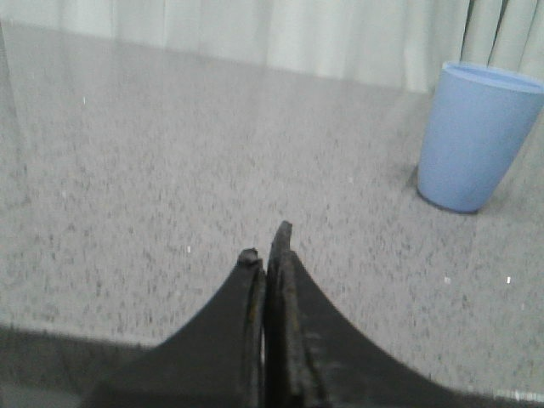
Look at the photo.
1. Quick sanity check: the spot at (171,191) more than 10 centimeters out from the camera? Write 1 for yes and 0 for no.
1
2. From this vantage point, how far off is the spot at (459,376)?
About 19.3 centimeters
3. Find the distance between the spot at (452,274) and the spot at (459,376).
About 8.5 centimeters
4. Give me the depth of the spot at (452,274).
About 26.6 centimeters
5. Give me the range from the camera to the spot at (229,227).
About 27.5 centimeters
6. Tell me the distance between the camera and the spot at (367,19).
About 71.6 centimeters
7. Which is nearer in depth, the spot at (412,371) or the spot at (219,177)?
The spot at (412,371)
